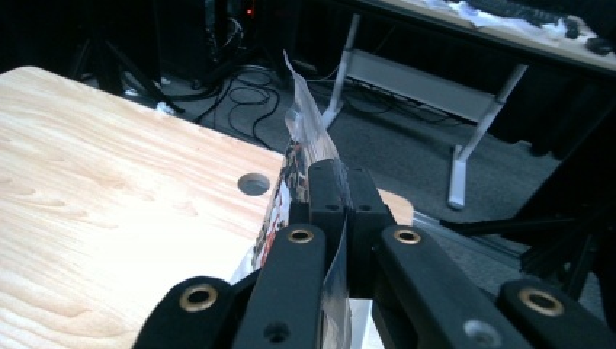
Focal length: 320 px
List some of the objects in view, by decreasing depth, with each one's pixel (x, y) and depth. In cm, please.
1. black cable: [395, 102]; 192.8 cm
2. black cable: [263, 90]; 179.2 cm
3. black cable: [211, 90]; 171.0 cm
4. white desk: [481, 108]; 143.3 cm

